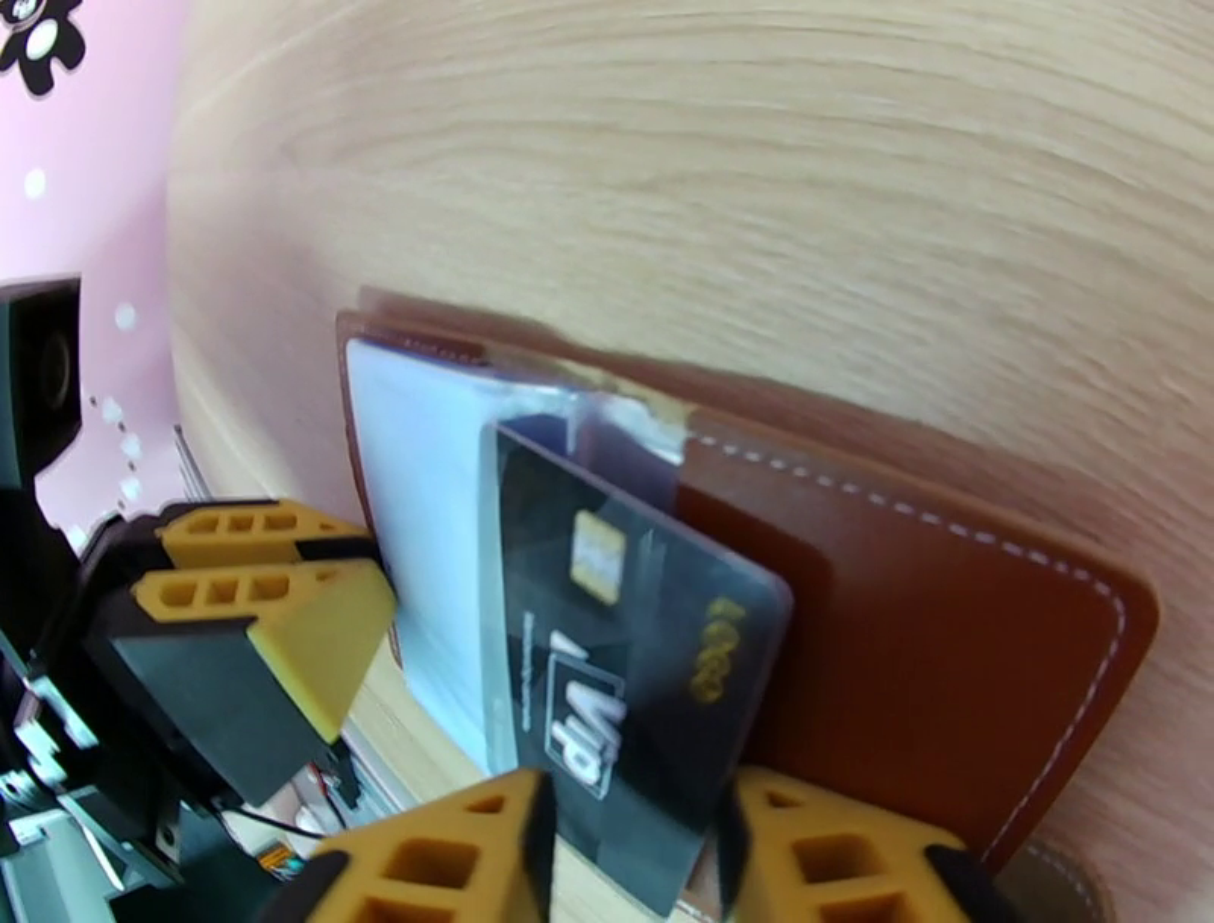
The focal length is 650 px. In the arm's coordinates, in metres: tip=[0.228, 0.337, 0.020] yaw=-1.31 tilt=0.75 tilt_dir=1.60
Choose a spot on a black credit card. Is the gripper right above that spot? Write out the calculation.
Black credit card: pixel (638, 655)
Spot straight below the gripper: (654, 787)
Offset right in the image ≈ -0.004 m
Offset up in the image ≈ 0.025 m
Image right, in the arm's axes = (cos(yaw), sin(yaw)) = (cos(-1.31), sin(-1.31)) = (0.258, -0.966)
Image up, in the arm's axes = (-sin(yaw), cos(yaw)) = (0.966, 0.258)
Move = offset right · image right + offset up · image up = -0.004 · (0.258, -0.966) + 0.025 · (0.966, 0.258) = (0.023, 0.010) m
New position = tip + move = (0.228, 0.337) + (0.023, 0.010) = (0.251, 0.347) m
Distance to move = √(0.023² + 0.010²) = 0.025 m
Lined up (within 0.02 m)? 0.025 ≥ 0.02, so no
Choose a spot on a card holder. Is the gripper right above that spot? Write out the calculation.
Card holder: pixel (911, 639)
Spot straight below the gripper: (654, 787)
Offset right in the image ≈ 0.031 m
Offset up in the image ≈ 0.037 m
Image right, in the arm's axes = (cos(yaw), sin(yaw)) = (cos(-1.31), sin(-1.31)) = (0.258, -0.966)
Image up, in the arm's axes = (-sin(yaw), cos(yaw)) = (0.966, 0.258)
Move = offset right · image right + offset up · image up = 0.031 · (0.258, -0.966) + 0.037 · (0.966, 0.258) = (0.044, -0.020) m
New position = tip + move = (0.228, 0.337) + (0.044, -0.020) = (0.272, 0.317) m
Distance to move = √(0.044² + (-0.020)²) = 0.048 m
Lined up (within 0.02 m)? 0.048 ≥ 0.02, so no
